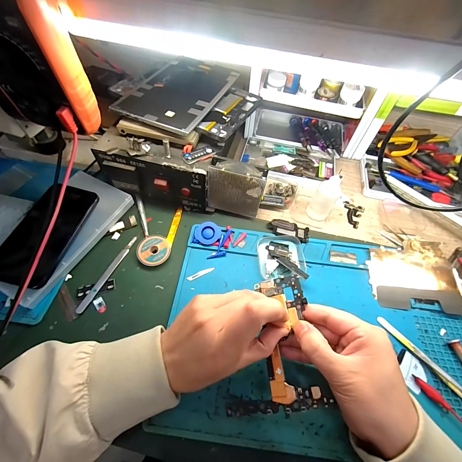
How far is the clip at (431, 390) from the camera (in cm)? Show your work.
Edges: (412, 375), (450, 410)
True span across the line of sight ≈ 5.7 cm
Apparent span = √((450 − 412)² + (410 − 375)²) = 52 px
Focal length ≈ 240 px
Depth = focal length × true span ÷ apparent span = 240 × 5.7 ÷ 52 = 26.3 cm
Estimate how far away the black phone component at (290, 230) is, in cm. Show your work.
Edges: (267, 223), (309, 236)
True span across the line of sight ≈ 6.9 cm
Apparent span = √((309 − 267)² + (236 − 223)²) = 44 px
Depth = focal length × true span ÷ apparent span = 240 × 6.9 ÷ 44 = 37.6 cm
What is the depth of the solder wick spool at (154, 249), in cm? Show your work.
Edges: (136, 251), (170, 251)
True span across the line of sight ≈ 4.9 cm
Apparent span = 170 − 136 = 34 px
Depth = focal length × true span ÷ apparent span = 240 × 4.9 ÷ 34 = 34.6 cm
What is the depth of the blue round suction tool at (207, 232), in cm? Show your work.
Edges: (194, 233), (221, 233)
True span across the line of sight ≈ 4.1 cm
Apparent span = 221 − 194 = 27 px
Depth = focal length × true span ÷ apparent span = 240 × 4.1 ÷ 27 = 36.4 cm
